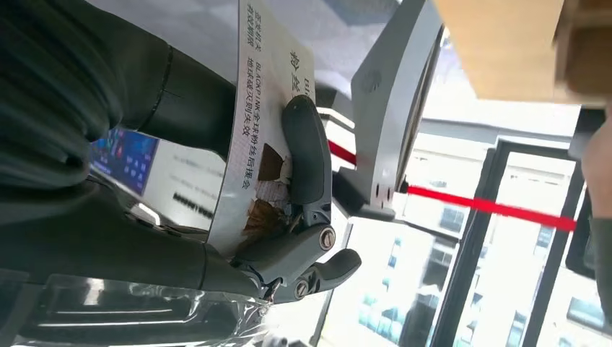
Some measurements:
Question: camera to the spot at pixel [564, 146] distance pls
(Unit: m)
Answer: 2.816

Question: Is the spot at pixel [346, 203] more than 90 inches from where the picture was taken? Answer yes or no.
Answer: No.

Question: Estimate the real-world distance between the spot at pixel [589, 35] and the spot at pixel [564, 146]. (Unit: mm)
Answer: 3521

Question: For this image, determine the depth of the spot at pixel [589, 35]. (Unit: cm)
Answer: 12.4

